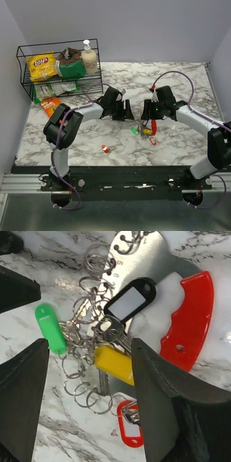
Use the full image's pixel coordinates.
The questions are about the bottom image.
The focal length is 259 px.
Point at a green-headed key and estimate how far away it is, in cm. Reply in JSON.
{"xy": [49, 327], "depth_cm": 23.4}
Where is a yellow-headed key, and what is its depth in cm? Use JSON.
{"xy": [114, 364], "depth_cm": 21.5}
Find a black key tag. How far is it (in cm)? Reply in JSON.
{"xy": [130, 301], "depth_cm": 19.6}
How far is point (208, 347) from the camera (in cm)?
19.1
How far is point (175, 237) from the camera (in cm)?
17.8
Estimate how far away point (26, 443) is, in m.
0.101
